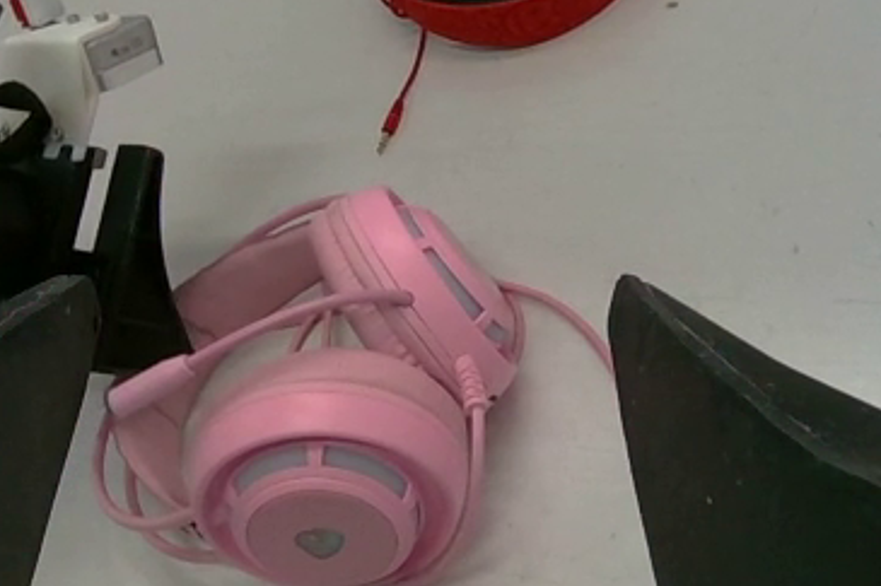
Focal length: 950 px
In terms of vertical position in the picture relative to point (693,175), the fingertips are further down.
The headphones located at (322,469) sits 0.18 m from the gripper's fingertips.
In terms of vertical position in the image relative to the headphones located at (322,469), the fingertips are further up.
